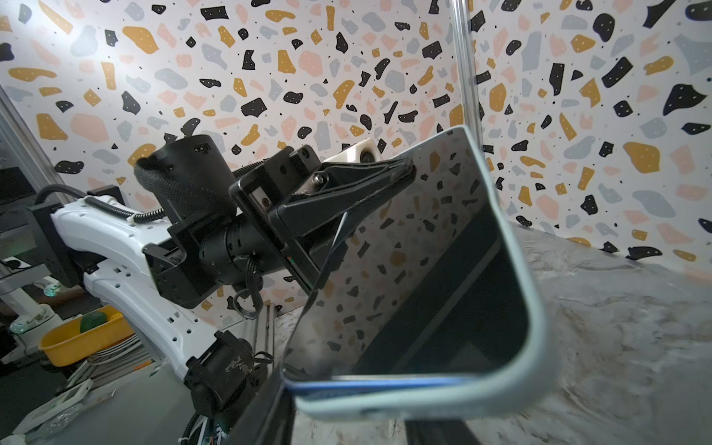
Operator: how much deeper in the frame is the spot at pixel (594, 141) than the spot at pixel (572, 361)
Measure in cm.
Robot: 14.7
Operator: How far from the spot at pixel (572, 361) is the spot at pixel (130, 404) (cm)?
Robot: 82.8
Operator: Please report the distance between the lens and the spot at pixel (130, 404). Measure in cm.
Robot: 53.3
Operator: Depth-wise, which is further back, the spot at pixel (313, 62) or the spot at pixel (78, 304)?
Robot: spot at pixel (78, 304)
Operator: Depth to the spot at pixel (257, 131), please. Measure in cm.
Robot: 62.7
